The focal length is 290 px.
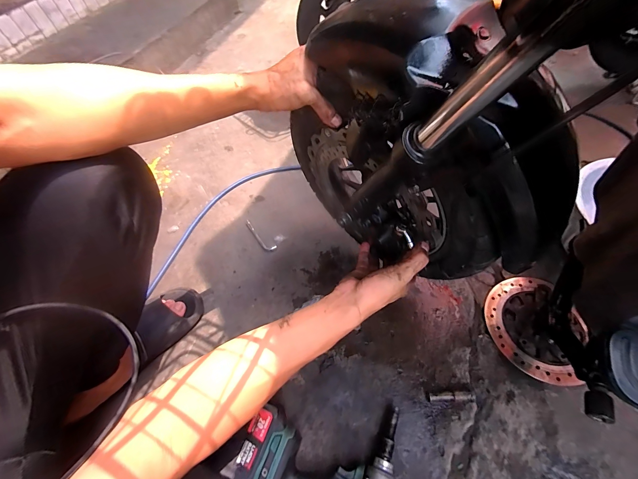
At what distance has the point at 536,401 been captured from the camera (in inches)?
20.46

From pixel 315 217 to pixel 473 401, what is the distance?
0.497 metres

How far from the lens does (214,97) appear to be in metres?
0.345

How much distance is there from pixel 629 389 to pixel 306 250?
552 millimetres

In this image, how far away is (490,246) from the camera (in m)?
0.361

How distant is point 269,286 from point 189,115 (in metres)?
0.406

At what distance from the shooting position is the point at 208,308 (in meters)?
0.636

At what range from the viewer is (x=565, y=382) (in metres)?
0.527

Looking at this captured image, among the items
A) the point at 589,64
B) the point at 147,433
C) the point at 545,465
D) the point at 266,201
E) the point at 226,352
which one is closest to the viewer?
the point at 147,433

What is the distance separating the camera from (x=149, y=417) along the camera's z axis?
29.4 cm

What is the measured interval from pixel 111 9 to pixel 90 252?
4.763 ft

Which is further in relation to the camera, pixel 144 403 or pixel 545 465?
pixel 545 465

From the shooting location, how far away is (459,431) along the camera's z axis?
50.0 cm

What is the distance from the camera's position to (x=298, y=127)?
509 mm

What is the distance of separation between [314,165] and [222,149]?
0.531 metres

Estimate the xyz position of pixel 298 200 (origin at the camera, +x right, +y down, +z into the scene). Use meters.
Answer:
(-0.056, -0.106, 0.797)

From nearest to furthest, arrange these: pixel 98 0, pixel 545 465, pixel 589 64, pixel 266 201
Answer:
pixel 545 465 → pixel 266 201 → pixel 589 64 → pixel 98 0

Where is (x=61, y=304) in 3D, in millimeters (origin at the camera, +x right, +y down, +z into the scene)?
(-274, 69, 312)

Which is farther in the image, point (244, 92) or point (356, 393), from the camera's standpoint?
point (356, 393)

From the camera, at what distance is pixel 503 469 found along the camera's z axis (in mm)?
473

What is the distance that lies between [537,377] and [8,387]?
760 mm

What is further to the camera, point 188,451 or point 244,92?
point 244,92

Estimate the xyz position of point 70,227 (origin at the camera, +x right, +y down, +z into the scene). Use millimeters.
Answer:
(-253, -12, 299)
